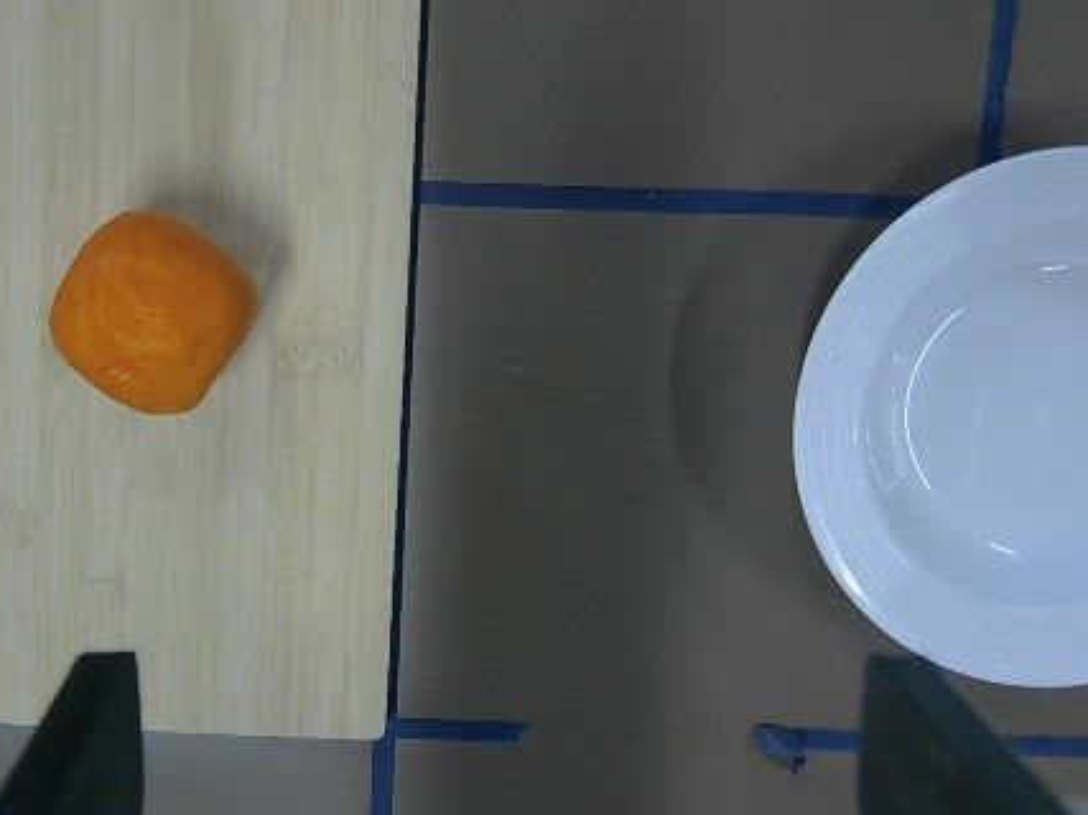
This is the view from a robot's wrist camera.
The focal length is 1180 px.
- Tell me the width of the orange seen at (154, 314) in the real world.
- Maybe 6.9 centimetres.
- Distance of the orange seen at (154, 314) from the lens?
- I'd say 42.7 centimetres.
